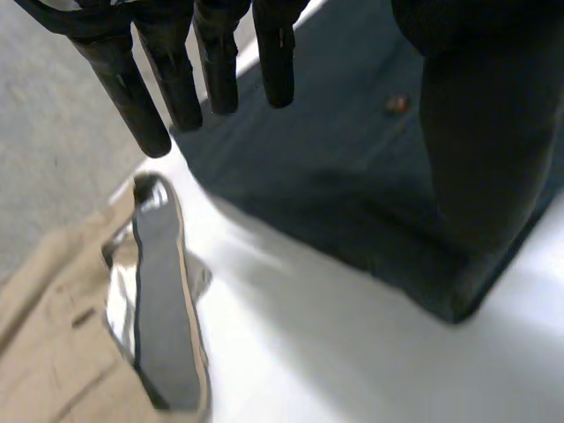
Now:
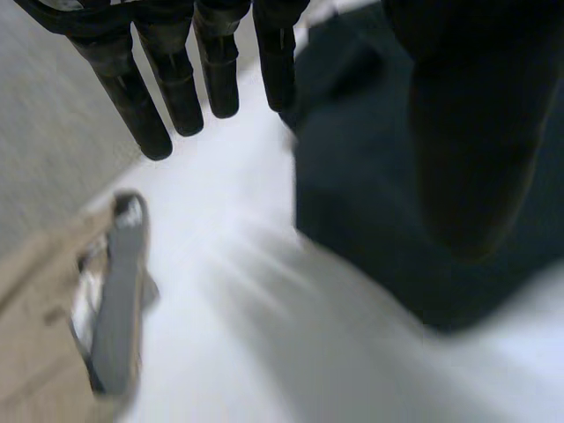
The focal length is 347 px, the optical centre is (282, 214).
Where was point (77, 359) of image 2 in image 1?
[123, 367]
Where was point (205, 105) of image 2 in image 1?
hidden
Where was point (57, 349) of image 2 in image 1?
[95, 357]
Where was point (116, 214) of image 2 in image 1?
[139, 201]
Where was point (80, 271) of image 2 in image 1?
[110, 266]
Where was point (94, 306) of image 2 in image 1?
[131, 300]
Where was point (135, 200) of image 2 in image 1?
[158, 183]
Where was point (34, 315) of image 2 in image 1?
[61, 323]
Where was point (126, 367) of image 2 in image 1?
[190, 368]
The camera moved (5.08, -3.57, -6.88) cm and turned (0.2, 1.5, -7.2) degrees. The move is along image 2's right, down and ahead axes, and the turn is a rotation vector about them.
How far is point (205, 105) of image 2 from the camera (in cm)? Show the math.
Match in image 1: hidden, so can't triangulate
Depth ≈ 73.2 cm
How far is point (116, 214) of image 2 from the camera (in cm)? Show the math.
Match in image 1: (139, 201)
Lens distortion: small
Without the rotation = (139, 201) rotated by (-0.2, -1.5, 7.2) degrees = (131, 183)
Parallax in y = 183 - 214 = -31 px
Pixels from centre = 183 - 214 = -31 px
Depth = (focal length × move down - pixels from centre × move ahead) / parallax = (347 × (-3.57) - (-31) × (-6.88)) / (-31) = (-1238.79 - 213.28) / (-31) = -1452.07 / (-31) = 46.8 cm
